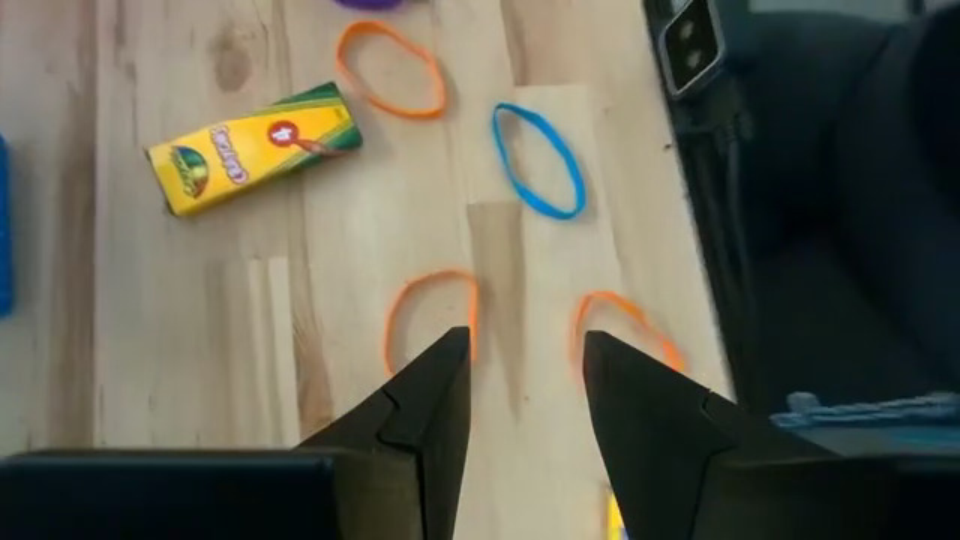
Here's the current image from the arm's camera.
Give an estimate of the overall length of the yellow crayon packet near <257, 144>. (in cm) 9.8
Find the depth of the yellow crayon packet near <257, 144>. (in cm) 24.2
